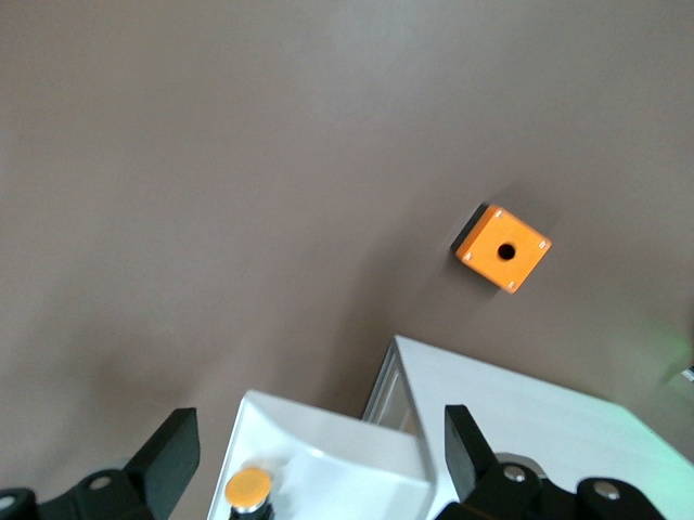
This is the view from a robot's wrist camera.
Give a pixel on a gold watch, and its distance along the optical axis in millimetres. Not in this picture
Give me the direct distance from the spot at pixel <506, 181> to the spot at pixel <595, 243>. 146 mm
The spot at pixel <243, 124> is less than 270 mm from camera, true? No
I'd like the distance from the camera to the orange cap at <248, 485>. 353 mm
